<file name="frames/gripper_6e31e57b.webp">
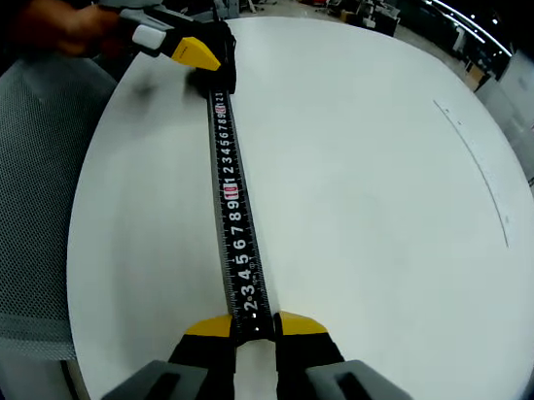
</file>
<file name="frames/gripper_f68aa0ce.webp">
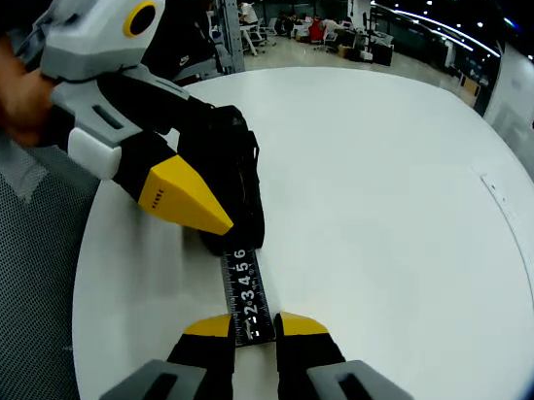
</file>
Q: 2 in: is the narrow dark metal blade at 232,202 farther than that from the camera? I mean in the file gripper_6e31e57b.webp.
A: Yes.
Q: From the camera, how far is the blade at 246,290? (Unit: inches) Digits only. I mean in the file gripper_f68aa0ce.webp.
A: 4.6
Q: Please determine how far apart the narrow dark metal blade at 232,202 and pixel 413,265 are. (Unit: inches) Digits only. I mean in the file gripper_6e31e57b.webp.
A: 6.3
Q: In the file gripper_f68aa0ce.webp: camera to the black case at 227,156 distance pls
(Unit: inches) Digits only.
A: 4.5
